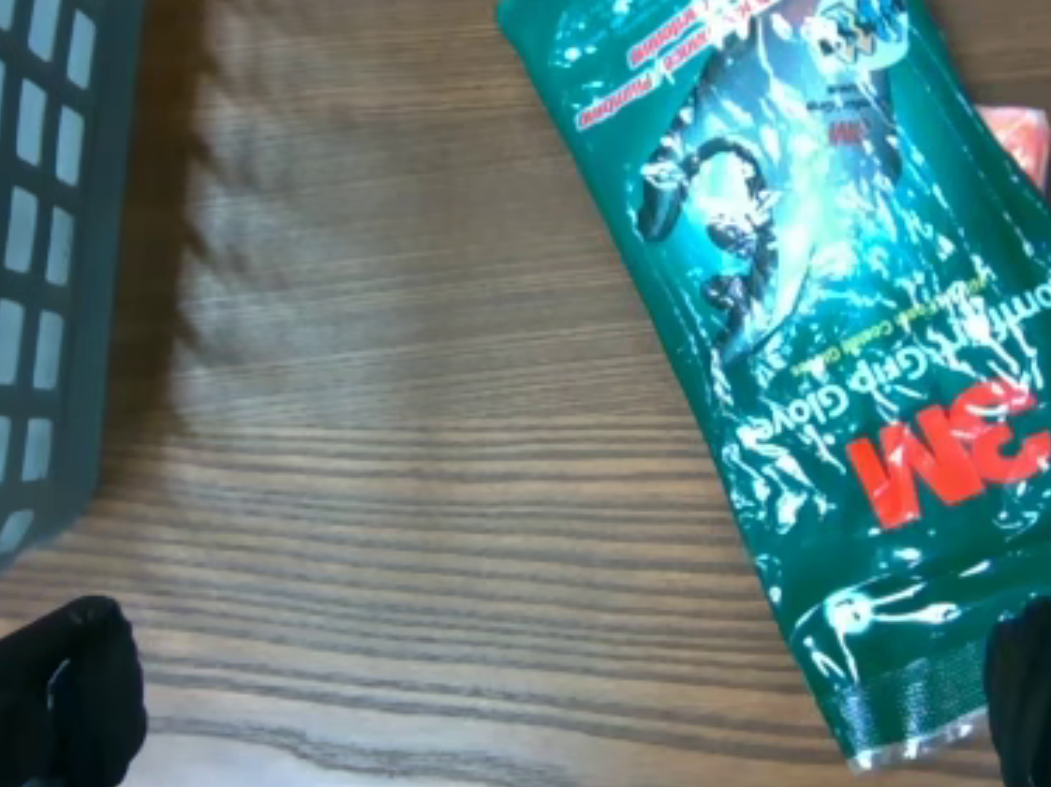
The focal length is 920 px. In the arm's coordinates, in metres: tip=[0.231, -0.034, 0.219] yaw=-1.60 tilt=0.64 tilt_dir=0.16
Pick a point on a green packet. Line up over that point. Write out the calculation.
Green packet: pixel (973, 459)
Spot straight below the gripper: (667, 531)
Gap right in the image ≈ 0.093 m
Gap up in the image ≈ 0.025 m
Image right, in the arm's axes = (cos(yaw), sin(yaw)) = (cos(-1.60), sin(-1.60)) = (-0.029, -1.000)
Image up, in the arm's axes = (-sin(yaw), cos(yaw)) = (1.000, -0.029)
Move = gap right × image right + gap up × image up = 0.093 × (-0.029, -1.000) + 0.025 × (1.000, -0.029) = (0.022, -0.094) m
Goal = tip + move = (0.231, -0.034) + (0.022, -0.094) = (0.253, -0.128) m
Length of the move = √(0.022² + (-0.094)²) = 0.097 m
Already lined up (within 0.02 m)? 0.097 ≥ 0.02, so no
